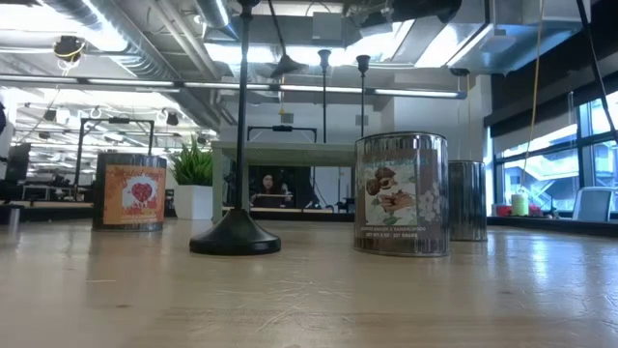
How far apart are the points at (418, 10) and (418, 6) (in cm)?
0.5
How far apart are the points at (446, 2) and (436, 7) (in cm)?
1.3
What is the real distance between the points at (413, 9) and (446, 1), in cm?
4.2
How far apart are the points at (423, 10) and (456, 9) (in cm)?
6.1
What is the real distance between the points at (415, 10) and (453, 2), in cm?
7.7
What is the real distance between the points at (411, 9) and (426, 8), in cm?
1.8
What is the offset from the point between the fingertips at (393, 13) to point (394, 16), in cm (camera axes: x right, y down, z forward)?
0.5, -0.3, 1.5
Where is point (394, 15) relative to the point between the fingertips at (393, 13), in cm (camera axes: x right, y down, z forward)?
0.5, -0.4, 1.5
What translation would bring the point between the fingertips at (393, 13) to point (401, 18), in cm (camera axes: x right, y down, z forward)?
1.4, 0.1, 1.3
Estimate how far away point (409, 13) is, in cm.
40.8
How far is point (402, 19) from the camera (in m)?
0.413
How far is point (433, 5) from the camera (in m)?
0.406
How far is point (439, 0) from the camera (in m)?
0.405
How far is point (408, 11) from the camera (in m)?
0.409
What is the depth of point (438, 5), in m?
0.405
